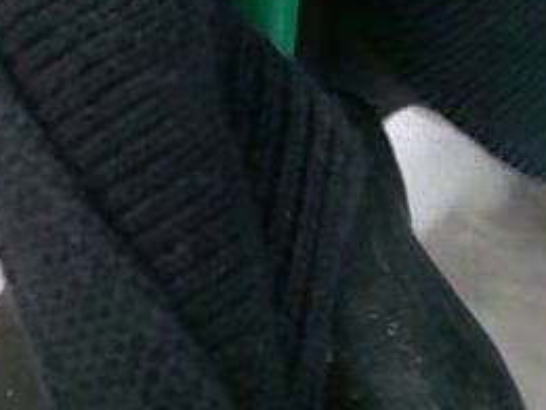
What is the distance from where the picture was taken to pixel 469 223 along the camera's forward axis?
0.83m

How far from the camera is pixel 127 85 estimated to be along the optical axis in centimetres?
5.5

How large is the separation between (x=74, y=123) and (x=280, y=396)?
0.075 ft

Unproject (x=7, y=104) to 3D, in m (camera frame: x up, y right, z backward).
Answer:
(0.007, -0.018, -0.055)

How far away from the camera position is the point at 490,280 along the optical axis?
2.658ft

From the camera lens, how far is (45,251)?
0.06 meters

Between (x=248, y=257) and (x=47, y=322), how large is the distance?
1.4 centimetres

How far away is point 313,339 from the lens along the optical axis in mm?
62

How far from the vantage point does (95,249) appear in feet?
0.18

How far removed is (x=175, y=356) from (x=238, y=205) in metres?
0.01

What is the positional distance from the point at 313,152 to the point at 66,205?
20 mm

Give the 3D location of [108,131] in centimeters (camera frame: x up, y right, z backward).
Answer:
(0.5, -1.1, -5.5)

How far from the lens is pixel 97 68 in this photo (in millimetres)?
55

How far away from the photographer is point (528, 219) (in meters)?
0.84

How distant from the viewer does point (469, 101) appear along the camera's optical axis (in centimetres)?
9.1

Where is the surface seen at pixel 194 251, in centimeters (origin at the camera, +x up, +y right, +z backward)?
(-0.3, -0.5, -5.6)

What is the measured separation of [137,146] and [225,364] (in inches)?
0.61

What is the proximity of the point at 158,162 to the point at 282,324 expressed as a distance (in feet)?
0.05
